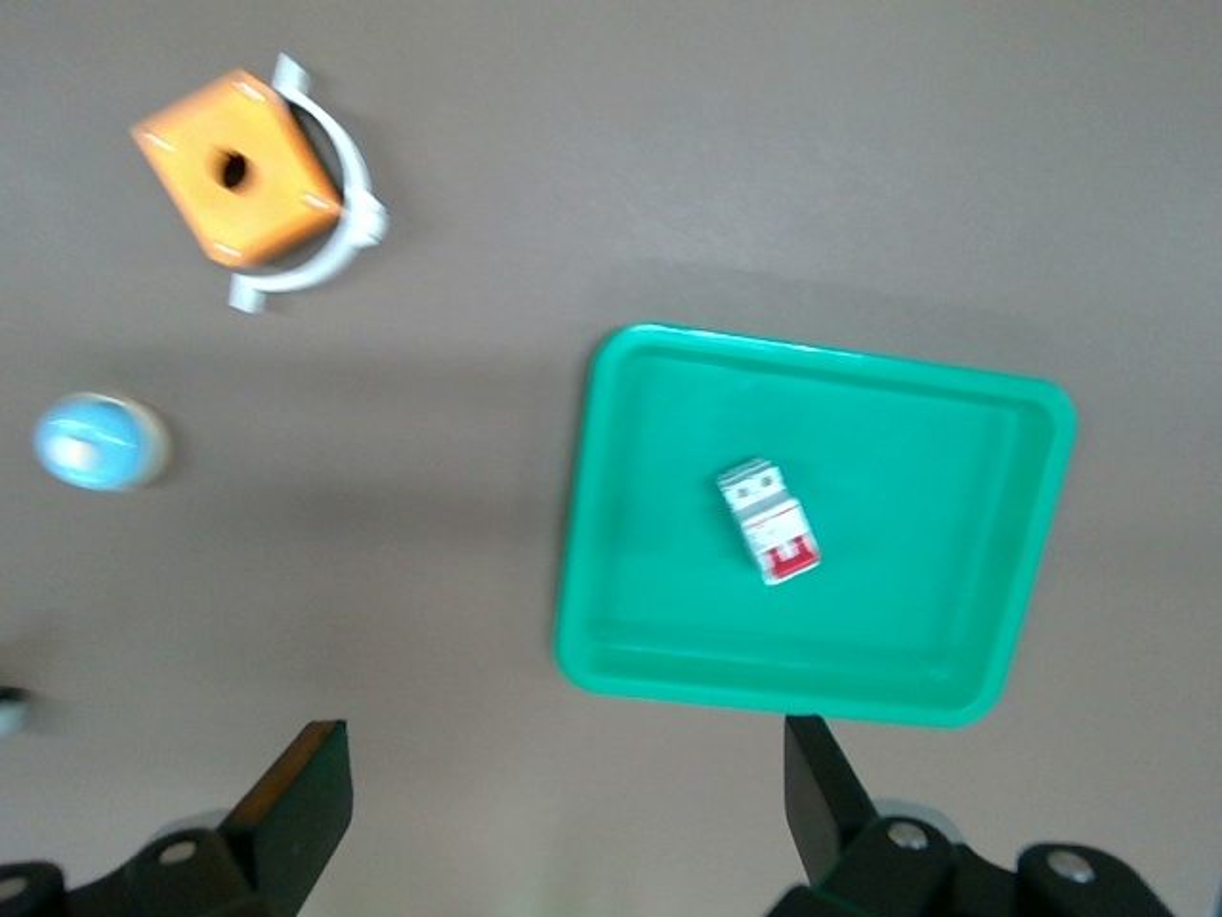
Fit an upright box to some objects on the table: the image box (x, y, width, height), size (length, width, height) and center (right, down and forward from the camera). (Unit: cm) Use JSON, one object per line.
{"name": "blue round lid jar", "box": [34, 394, 136, 97], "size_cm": [6.4, 6.0, 4.3], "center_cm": [-32.7, -1.2, 47.8]}

